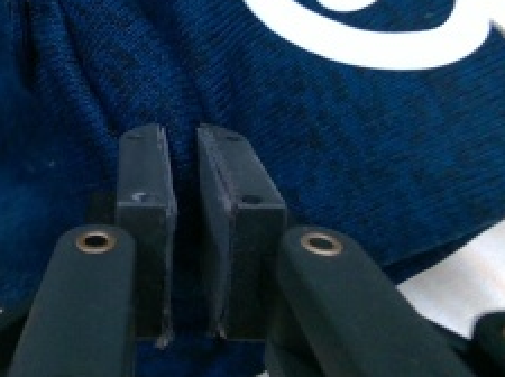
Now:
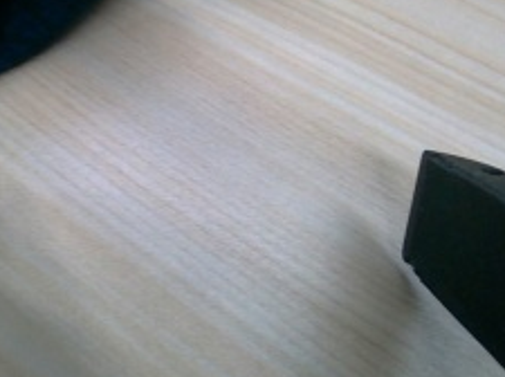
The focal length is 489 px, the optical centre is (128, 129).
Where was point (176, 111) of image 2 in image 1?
out of view
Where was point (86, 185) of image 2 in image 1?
out of view
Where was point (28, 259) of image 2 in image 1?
out of view
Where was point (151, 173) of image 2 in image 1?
out of view
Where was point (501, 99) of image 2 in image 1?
out of view
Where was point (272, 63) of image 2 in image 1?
out of view
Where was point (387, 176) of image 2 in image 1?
out of view
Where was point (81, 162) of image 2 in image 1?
out of view
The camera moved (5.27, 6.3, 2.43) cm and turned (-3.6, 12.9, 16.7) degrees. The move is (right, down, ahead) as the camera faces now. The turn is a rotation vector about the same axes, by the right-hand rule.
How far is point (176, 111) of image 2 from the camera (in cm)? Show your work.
Match in image 1: out of view, so can't triangulate
Depth: about 12.1 cm
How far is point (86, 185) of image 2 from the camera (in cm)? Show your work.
Match in image 1: out of view, so can't triangulate
Depth: about 11.2 cm
